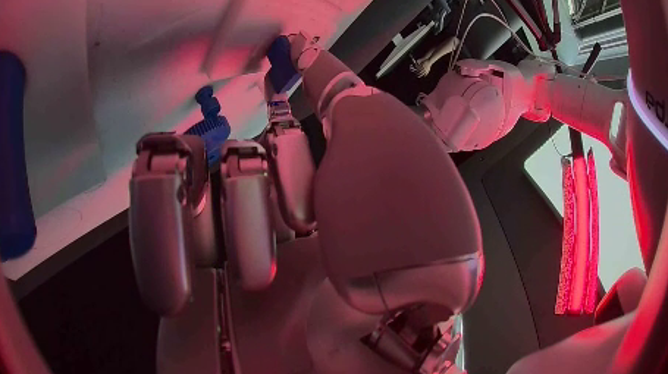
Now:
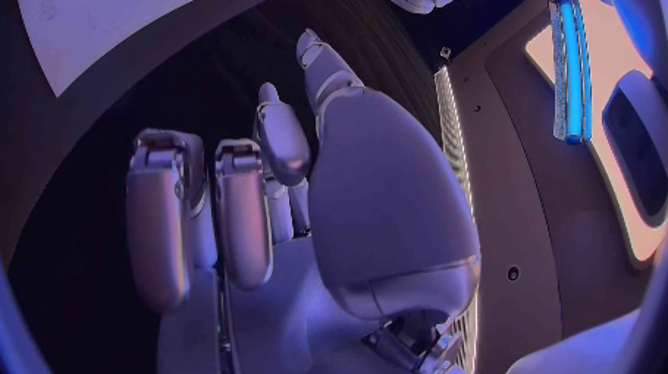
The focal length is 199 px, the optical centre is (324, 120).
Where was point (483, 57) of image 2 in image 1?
[481, 174]
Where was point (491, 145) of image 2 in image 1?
[485, 271]
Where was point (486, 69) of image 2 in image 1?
[483, 187]
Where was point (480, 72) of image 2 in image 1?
[477, 190]
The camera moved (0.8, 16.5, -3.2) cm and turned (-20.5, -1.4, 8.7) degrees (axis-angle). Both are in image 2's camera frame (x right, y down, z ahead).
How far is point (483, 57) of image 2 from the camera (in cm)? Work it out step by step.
In image 1: (481, 174)
Lens distortion: too large to triangulate
Depth ≈ 214.2 cm
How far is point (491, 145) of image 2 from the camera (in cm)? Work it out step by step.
In image 1: (485, 271)
Lens distortion: too large to triangulate
Depth ≈ 144.1 cm
